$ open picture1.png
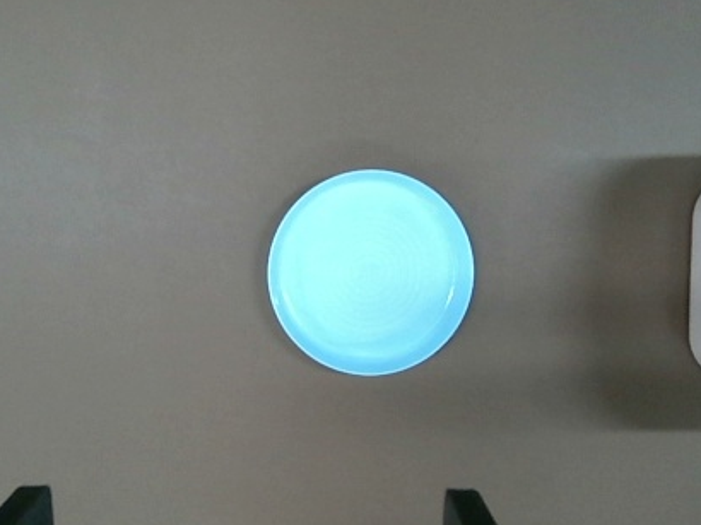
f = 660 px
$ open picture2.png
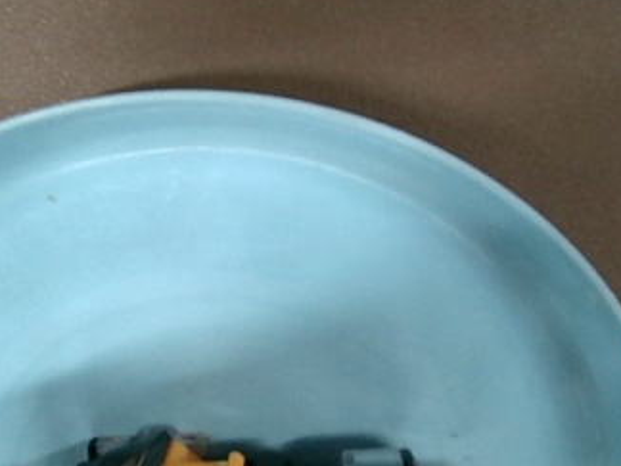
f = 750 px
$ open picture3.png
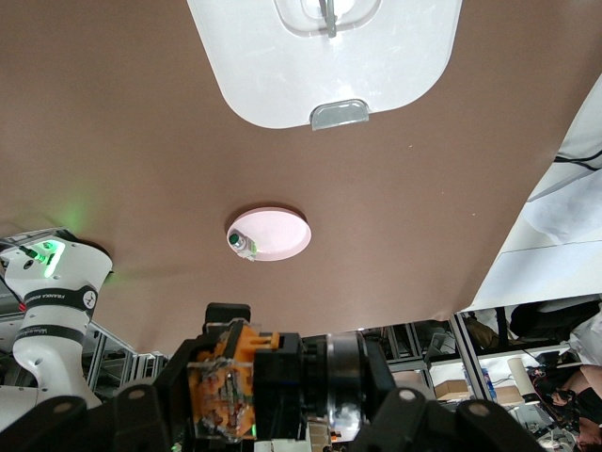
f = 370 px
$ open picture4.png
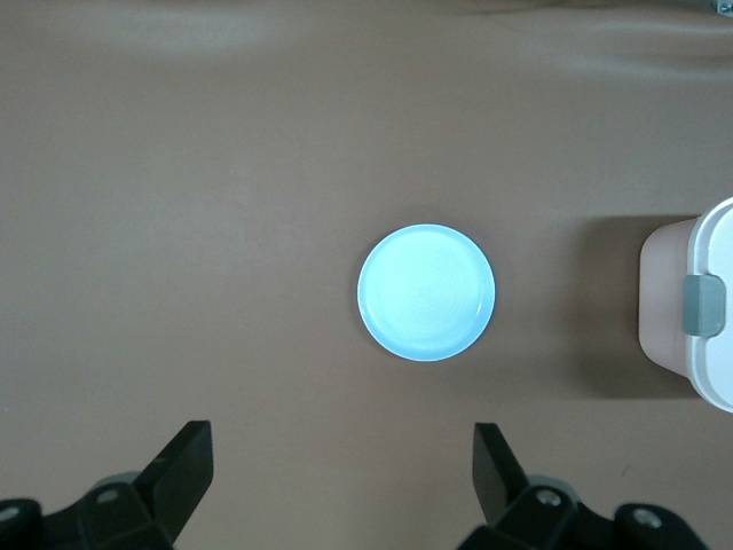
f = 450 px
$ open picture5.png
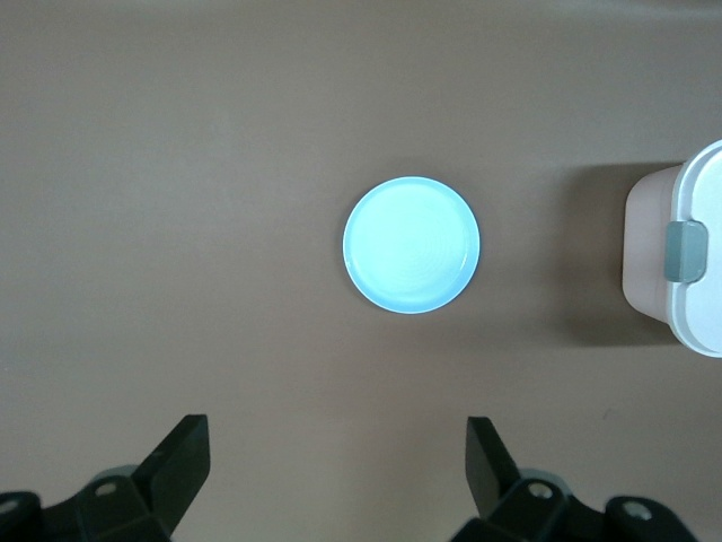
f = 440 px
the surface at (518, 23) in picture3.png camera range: 0.495 meters
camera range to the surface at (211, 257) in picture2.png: 0.139 meters
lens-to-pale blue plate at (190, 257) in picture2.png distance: 0.139 meters
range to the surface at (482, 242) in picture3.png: 0.942 meters
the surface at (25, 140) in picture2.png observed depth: 0.121 meters
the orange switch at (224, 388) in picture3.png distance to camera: 0.127 meters
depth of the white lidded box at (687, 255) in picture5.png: 0.458 meters
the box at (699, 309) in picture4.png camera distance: 0.464 meters
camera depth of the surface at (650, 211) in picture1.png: 0.644 meters
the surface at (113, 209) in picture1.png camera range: 0.593 meters
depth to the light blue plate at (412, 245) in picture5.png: 0.608 meters
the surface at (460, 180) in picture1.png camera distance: 0.625 meters
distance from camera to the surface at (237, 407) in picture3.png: 0.128 meters
